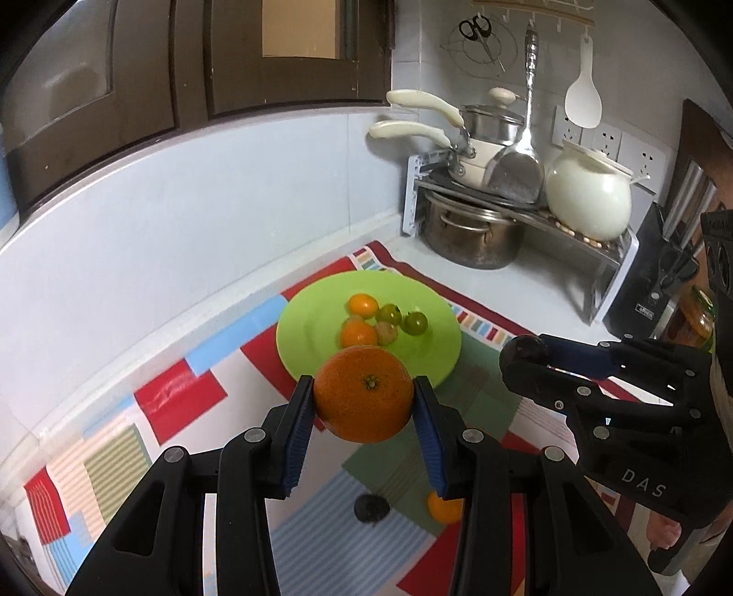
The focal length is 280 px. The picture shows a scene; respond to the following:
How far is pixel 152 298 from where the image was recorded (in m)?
0.25

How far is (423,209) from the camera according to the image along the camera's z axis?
513 millimetres

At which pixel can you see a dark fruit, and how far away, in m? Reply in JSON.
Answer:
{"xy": [371, 508], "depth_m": 0.179}

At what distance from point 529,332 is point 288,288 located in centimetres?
34.9

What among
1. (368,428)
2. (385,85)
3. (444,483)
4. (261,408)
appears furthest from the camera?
(385,85)

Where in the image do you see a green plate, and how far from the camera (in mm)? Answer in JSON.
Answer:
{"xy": [303, 330], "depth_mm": 334}

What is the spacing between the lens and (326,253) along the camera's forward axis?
414 millimetres

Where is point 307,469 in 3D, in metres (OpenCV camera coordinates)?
(-0.051, 0.143, 0.223)

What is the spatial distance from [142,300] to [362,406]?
0.927 feet

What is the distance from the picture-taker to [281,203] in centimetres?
32.8

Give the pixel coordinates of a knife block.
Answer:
(660,284)

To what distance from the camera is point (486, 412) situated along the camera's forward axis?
26.4cm

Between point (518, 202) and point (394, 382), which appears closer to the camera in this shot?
point (394, 382)

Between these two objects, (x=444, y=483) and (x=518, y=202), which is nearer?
(x=444, y=483)

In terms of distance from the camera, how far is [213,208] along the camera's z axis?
262 mm

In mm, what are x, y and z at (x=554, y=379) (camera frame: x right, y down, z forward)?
(90, 32, 108)

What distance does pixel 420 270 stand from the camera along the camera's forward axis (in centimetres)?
45.7

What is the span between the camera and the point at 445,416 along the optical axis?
0.293 ft

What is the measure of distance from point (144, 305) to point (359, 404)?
0.28 m

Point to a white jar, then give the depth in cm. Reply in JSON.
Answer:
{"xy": [589, 197], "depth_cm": 26.6}

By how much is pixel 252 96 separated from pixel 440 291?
0.39 metres
